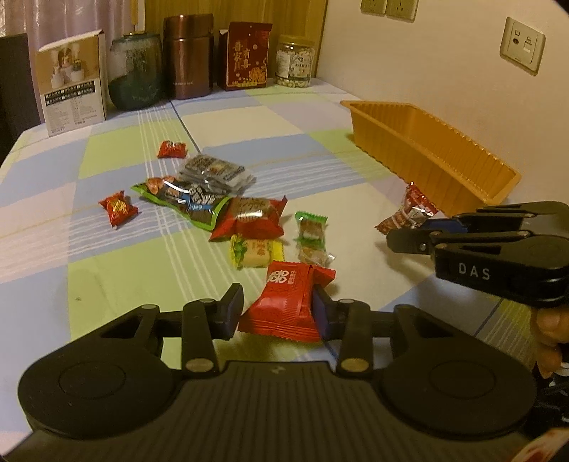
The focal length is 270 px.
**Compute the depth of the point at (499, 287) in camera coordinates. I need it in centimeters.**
9.4

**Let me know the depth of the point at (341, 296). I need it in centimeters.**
20.0

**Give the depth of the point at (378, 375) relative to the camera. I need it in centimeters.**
5.7

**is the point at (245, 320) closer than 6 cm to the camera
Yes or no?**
no

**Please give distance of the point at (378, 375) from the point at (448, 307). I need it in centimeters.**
19.1

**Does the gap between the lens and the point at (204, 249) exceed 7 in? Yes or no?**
yes

